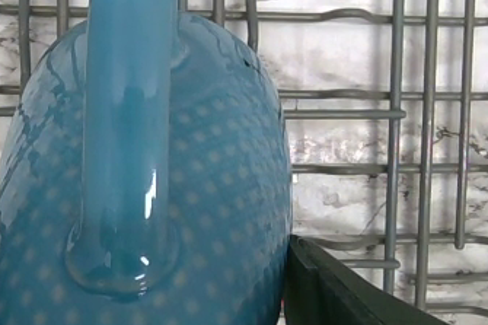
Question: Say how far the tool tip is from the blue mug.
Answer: 0.058m

